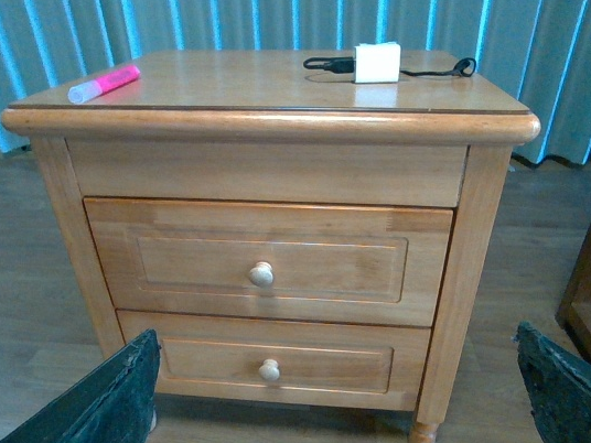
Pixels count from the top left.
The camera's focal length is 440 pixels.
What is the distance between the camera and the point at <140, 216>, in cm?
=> 45.1 cm
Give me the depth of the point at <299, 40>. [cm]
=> 147.3 cm
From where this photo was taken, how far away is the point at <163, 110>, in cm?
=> 39.3 cm
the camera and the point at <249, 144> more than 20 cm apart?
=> yes
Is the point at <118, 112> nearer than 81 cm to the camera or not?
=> yes
